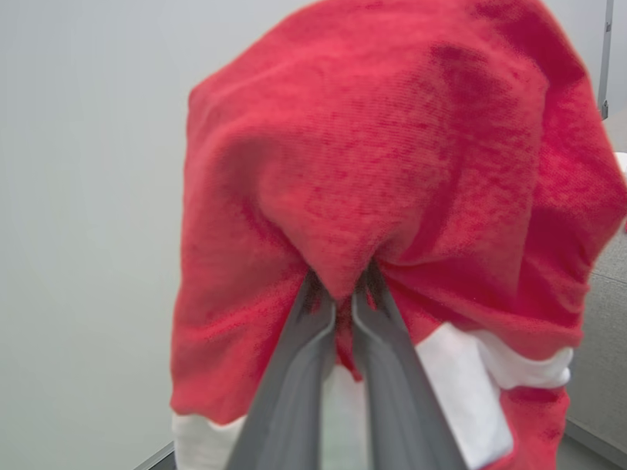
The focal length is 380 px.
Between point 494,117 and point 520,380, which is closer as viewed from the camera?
point 494,117

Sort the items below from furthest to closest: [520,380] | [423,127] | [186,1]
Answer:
[186,1] > [520,380] > [423,127]

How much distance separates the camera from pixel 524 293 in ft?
0.327

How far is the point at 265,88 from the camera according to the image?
87 mm

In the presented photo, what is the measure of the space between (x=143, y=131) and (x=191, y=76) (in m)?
0.101

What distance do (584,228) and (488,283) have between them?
0.089 feet

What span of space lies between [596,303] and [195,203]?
0.444 meters

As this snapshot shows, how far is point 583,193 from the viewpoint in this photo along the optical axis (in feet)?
0.274

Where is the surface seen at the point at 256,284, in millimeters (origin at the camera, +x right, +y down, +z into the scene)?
(-15, 13, 99)

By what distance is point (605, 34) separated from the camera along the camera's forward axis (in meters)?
1.121

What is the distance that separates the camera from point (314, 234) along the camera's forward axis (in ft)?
0.271

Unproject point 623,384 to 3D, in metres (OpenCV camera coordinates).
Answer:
(0.335, 0.163, 0.364)

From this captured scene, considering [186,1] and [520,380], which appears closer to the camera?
[520,380]

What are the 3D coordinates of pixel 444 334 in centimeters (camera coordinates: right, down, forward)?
(3.4, 2.6, 9.5)

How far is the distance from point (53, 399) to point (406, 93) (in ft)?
2.178

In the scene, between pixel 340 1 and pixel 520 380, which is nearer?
pixel 340 1

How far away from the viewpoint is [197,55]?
536mm

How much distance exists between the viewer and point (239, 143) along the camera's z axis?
85 mm

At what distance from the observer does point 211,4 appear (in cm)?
52.8

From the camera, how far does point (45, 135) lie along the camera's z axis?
0.470 metres

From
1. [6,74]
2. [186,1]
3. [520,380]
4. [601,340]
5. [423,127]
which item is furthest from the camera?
[186,1]

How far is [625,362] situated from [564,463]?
0.253 meters
